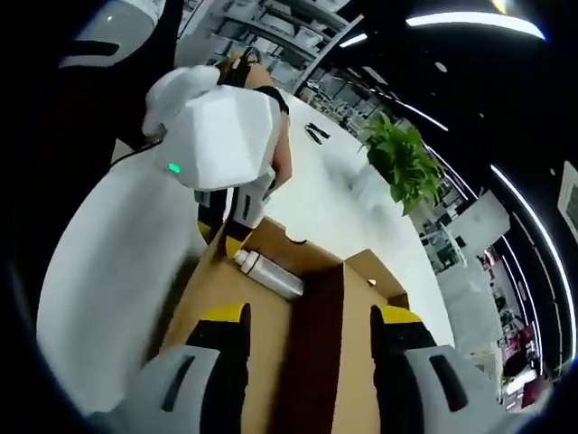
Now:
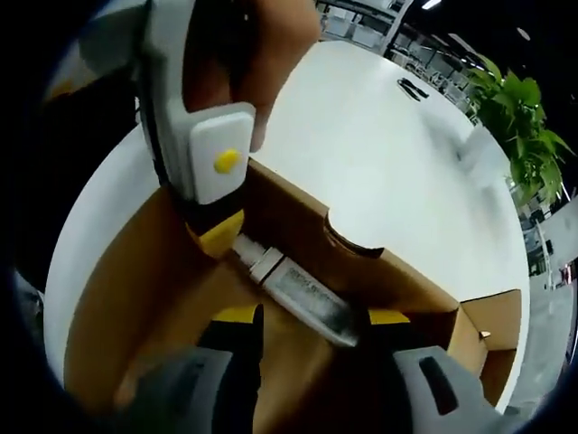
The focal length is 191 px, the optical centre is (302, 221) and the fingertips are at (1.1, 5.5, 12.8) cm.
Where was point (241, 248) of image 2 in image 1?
[236, 255]
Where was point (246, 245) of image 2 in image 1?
[239, 253]
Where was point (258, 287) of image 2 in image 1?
[246, 275]
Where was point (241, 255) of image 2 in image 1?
[236, 259]
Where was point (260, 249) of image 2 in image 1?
[246, 253]
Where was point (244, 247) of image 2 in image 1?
[238, 254]
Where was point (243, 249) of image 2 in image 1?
[237, 255]
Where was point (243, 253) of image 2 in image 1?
[237, 258]
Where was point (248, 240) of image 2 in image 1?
[238, 251]
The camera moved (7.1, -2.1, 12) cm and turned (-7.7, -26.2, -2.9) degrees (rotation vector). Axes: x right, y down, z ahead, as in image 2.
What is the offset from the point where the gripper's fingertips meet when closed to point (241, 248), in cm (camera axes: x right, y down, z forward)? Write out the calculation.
Match in image 1: (236, 255)
Lens distortion: small
Corrected for the turn = (236, 255) rotated by (7.7, 26.2, 2.9) degrees = (325, 227)
Disparity in x = 325 - 241 = 84 px
Pixels from centre = 325 - 302 = 23 px
Depth = (focal length · move right - pixels from centre · move ahead) / disparity = (191 · 7.1 - 23 · 12) / 84 = (1356.1 - 276) / 84 = 1080.1 / 84 = 12.9 cm
Right of the camera ≈ -4.3 cm
Down from the camera ≈ 1.9 cm
From the fingertips = (right, down, depth) - fingertips = (-4.3, 1.9, 12.9) - (1.1, 5.5, 12.8) = (-5.4, -3.6, 0.1) cm
Between the fingers? no
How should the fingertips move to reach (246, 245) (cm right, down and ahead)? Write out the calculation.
Match in image 1: (239, 253)
Lens distortion: small
Corrected for the turn = (239, 253) rotated by (7.7, 26.2, 2.9) degrees = (328, 225)
Disparity in x = 328 - 246 = 82 px
Pixels from centre = 328 - 302 = 26 px
Depth = (focal length · move right - pixels from centre · move ahead) / disparity = (191 · 7.1 - 26 · 12) / 82 = (1356.1 - 312) / 82 = 1044.1 / 82 = 12.7 cm
Right of the camera = (x - centre x) · depth / focal length = (246 - 302) · 12.7 / 191 = -3.7 cm
Down from the camera = (y - centre y) · depth / focal length = (245 - 221) · 12.7 / 191 = 1.6 cm
From the fingertips = (right, down, depth) - fingertips = (-3.7, 1.6, 12.7) - (1.1, 5.5, 12.8) = (-4.8, -3.9, -0.1) cm
Between the fingers? no
